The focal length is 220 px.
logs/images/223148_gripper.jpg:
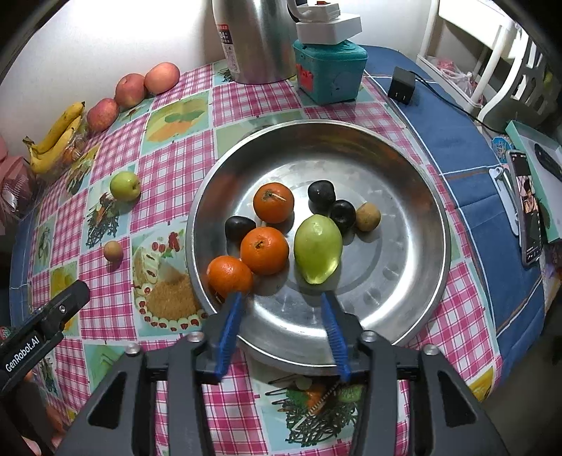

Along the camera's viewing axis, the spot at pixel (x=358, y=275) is 17.8 cm out.
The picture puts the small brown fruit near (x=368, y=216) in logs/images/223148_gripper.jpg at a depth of 17.1 cm.
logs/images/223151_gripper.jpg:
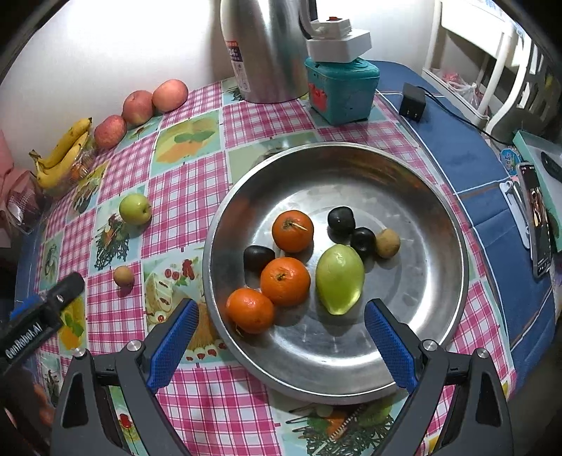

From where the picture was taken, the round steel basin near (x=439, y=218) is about 16.3 cm away.
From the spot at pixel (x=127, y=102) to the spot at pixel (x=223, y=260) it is 41.1 cm.
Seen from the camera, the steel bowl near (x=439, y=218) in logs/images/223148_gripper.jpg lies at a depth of 15.4 cm.
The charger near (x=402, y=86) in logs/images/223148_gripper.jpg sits 21.6 cm from the camera.
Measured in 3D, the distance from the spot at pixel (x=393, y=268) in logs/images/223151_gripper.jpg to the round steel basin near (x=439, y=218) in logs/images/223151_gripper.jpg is 6.8 cm.
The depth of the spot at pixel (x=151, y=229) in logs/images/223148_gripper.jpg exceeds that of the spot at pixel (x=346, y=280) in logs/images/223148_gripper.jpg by 3.2 cm.
